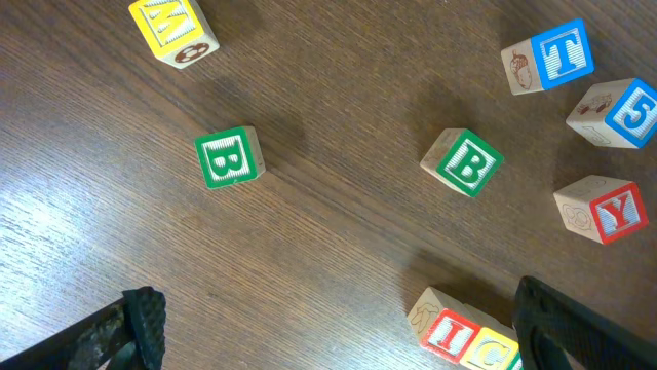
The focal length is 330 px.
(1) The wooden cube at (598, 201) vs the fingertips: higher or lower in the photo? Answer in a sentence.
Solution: The wooden cube at (598, 201) is higher in the photo.
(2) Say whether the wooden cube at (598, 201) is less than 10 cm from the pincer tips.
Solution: No.
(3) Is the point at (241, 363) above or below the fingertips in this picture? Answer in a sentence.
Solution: In the picture, the point at (241, 363) is below the fingertips.
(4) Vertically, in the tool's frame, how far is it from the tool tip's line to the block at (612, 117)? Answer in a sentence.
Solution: Measured in the wrist cam image, the block at (612, 117)'s vertical distance from the end effector's aim line is 2.4 cm up.
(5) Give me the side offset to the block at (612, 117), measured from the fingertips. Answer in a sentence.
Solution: Lining my fingers up with the block at (612, 117) takes a sideways move of 16.5 cm to the right.
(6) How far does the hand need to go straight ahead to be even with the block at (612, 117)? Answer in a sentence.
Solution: The remaining forward travel before the fingers are even with the block at (612, 117) is 11.8 cm.
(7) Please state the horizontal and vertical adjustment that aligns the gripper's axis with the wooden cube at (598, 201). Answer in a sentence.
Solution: It's 16.4 cm to the right and 2.4 cm down in the gripper's frame.
